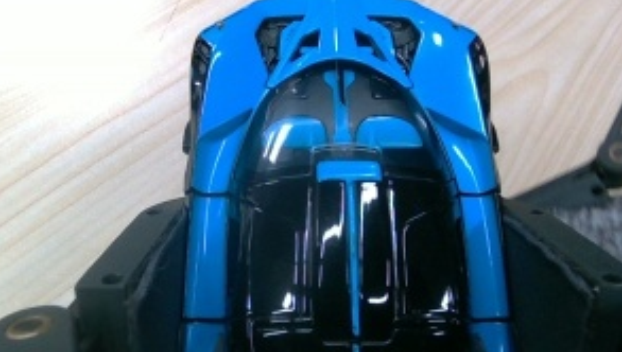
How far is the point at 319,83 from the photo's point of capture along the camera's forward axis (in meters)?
0.09

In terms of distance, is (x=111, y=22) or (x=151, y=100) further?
(x=111, y=22)

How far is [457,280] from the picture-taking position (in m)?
0.08

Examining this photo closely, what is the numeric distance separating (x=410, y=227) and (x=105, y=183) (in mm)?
154

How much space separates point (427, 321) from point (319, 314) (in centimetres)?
1.8

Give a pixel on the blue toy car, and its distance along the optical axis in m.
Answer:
[338,189], 0.081 m

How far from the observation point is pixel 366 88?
0.09 m

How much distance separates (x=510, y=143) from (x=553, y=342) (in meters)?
0.18

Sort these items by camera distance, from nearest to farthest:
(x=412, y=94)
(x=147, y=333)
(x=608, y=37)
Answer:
(x=147, y=333) < (x=412, y=94) < (x=608, y=37)

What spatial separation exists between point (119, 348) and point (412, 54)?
0.08m

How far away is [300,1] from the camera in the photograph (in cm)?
10.3

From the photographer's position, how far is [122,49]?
0.23 meters

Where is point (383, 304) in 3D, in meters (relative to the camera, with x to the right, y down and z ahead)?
(0.012, 0.021, 0.076)

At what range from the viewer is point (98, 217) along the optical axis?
0.18m

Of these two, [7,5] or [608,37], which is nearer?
[7,5]

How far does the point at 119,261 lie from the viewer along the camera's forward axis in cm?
6.8

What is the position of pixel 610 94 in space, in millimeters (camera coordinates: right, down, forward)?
(164, -45, 260)

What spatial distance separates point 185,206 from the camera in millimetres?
85
